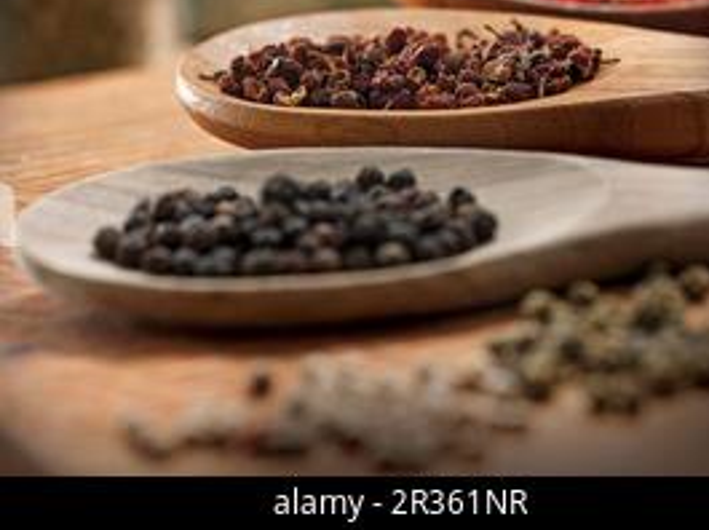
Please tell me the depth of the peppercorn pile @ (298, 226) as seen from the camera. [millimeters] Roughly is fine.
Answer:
approx. 468 mm
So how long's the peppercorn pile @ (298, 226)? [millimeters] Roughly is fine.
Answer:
approx. 51 mm
